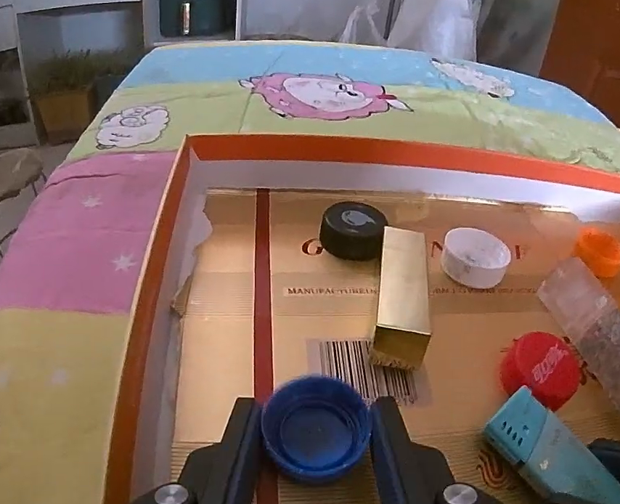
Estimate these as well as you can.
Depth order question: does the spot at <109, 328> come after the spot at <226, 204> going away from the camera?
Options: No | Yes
No
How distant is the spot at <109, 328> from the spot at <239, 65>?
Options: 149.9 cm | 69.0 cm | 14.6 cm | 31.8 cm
31.8 cm
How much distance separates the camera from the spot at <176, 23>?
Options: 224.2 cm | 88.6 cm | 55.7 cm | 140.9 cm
140.9 cm
